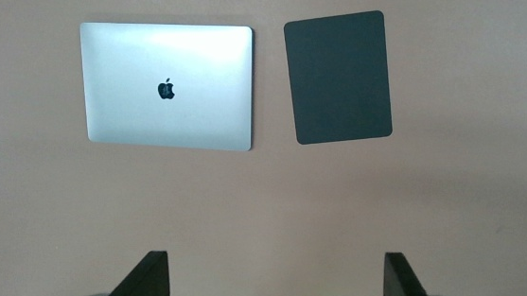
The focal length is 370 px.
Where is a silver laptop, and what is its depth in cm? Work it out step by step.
Location: (166, 85)
Edge pixels: (85, 84), (251, 88)
Apparent span = sqrt((251 - 85)^2 + (88 - 84)^2) = 166 px
Physical span: about 30.4 cm
Distance = focal length * physical span / apparent span = 370 * 30.4 / 166 = 67.8 cm
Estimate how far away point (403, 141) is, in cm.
62.8
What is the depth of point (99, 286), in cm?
73.5
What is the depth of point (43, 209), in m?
0.713
